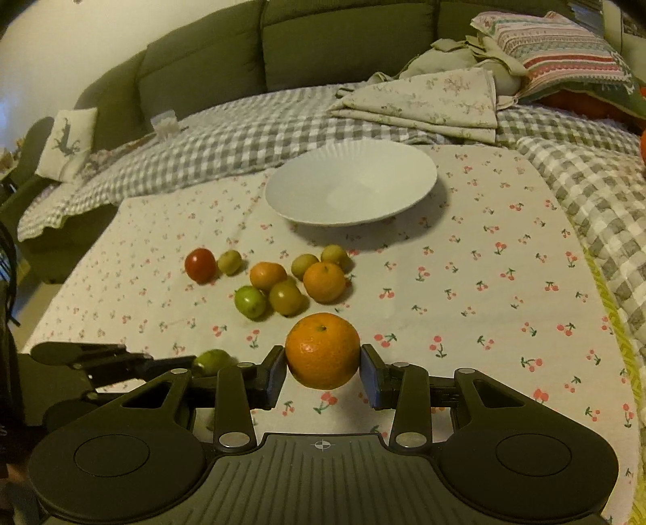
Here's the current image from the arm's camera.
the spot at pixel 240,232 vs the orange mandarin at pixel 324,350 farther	The spot at pixel 240,232.
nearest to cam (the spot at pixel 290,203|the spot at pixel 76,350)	The spot at pixel 76,350.
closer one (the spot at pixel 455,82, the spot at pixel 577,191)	The spot at pixel 577,191.
